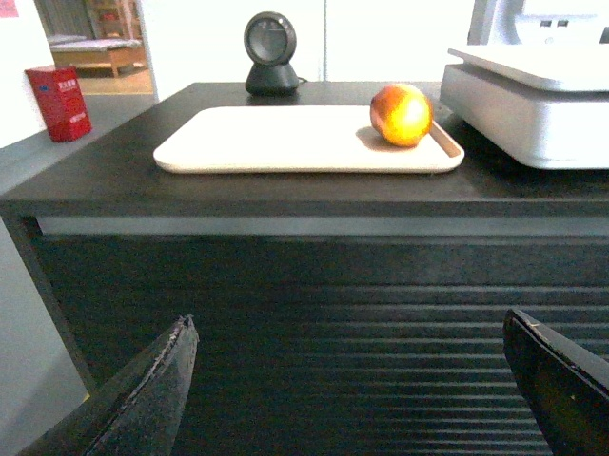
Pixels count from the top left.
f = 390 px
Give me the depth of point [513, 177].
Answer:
0.347 m.
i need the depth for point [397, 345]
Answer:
0.378 m.
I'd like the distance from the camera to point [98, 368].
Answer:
0.409 m.
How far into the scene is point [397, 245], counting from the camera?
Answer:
0.325 m.
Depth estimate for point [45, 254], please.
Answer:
0.344 m.
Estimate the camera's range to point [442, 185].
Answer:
0.334 m.
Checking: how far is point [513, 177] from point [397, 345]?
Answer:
0.192 m.
